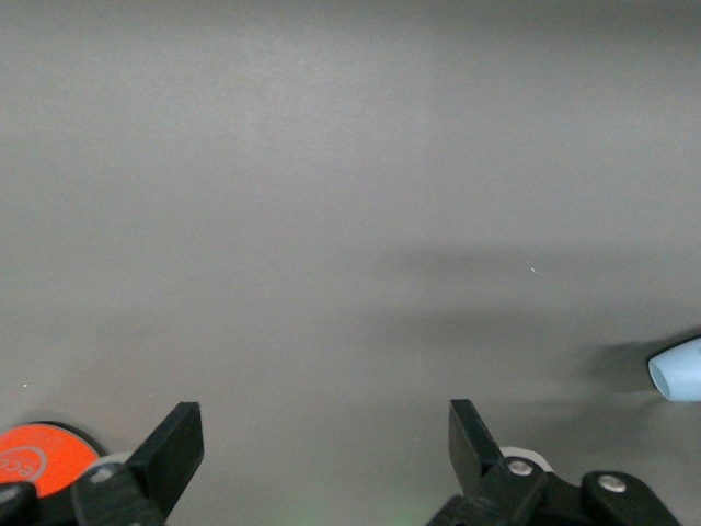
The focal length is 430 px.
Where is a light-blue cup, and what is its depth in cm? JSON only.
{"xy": [675, 369], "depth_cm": 50.9}
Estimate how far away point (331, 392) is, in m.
0.588
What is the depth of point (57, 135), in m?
0.519
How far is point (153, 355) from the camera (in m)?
0.588
